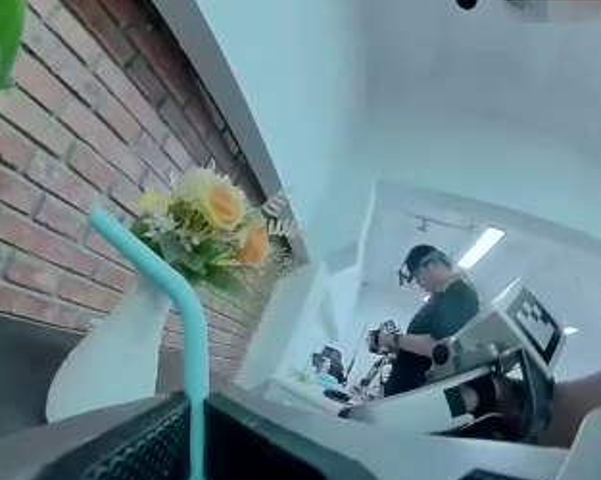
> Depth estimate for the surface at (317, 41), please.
Approximately 1.085 meters
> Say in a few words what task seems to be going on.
Handling a bent straw with a gripper
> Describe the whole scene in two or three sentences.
A teal bent straw stands upright between dark gripper parts in the foreground, with a white vase of yellow and orange flowers against a brick wall on the left. On the right, a person in a dark cap and dark shirt stands in a bright white room, near a device bearing a black-and-white square marker. The view is tilted and shows a lot of pale wall and ceiling.
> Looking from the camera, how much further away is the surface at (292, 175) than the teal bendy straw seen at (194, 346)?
Approximately 1.004 meters
